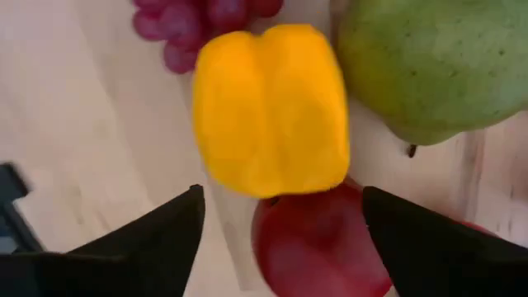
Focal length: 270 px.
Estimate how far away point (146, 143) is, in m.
0.172
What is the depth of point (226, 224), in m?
0.198
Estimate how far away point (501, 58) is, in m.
0.078
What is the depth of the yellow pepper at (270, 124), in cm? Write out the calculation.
Real size ≈ 5.1 cm
Edges: (260, 36), (279, 193)
Size in the image = √((279 - 260)² + (193 - 36)²) = 158 px
Depth = focal length · real size / size in the image = 270 · 5.1 / 158 = 8.7 cm
